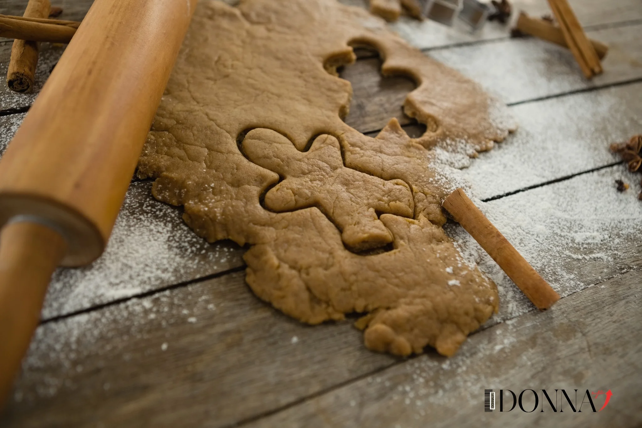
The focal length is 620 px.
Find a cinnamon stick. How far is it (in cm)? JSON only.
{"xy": [501, 250], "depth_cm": 31.3}
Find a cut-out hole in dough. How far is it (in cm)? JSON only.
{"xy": [377, 93], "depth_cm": 40.1}
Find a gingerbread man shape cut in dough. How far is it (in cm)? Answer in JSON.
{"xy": [329, 187], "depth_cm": 32.3}
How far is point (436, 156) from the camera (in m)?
0.362
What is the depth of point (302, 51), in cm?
39.2
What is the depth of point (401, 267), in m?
0.302
